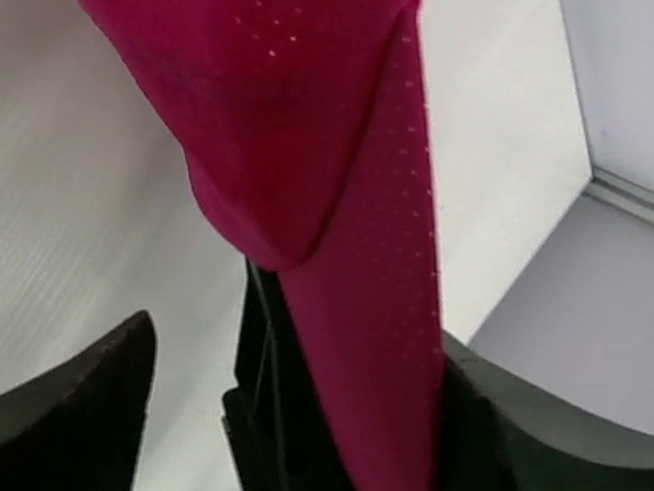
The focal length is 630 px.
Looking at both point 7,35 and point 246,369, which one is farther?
point 246,369

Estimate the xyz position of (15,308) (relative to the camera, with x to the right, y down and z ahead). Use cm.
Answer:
(-13.7, 2.8, 26.4)

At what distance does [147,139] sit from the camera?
0.270m

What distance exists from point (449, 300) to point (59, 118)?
0.437 metres

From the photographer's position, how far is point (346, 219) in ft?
0.349

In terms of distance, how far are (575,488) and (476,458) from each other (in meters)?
0.032

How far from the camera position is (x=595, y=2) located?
0.459 metres

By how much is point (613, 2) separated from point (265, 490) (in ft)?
1.343

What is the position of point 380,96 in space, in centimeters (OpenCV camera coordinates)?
(0.8, -2.3, 9.7)

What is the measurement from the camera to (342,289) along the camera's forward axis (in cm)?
11.2

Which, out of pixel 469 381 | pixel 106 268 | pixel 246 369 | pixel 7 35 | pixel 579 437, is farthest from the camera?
pixel 106 268

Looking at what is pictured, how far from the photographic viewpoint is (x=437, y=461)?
4.52 inches

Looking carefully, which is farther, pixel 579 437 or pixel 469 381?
pixel 469 381

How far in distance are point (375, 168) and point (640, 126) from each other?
0.574 m

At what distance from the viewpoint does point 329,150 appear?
102 mm

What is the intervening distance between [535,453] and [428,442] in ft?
0.150

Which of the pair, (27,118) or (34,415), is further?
(27,118)

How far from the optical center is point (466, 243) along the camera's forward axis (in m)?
0.561

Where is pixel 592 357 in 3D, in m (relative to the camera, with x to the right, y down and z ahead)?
(0.291, 0.124, 0.706)

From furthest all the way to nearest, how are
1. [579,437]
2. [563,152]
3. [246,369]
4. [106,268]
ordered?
[563,152] → [106,268] → [246,369] → [579,437]

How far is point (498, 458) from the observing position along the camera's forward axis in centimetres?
8.4

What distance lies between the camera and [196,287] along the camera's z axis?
1.118 ft

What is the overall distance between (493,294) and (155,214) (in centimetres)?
46.8
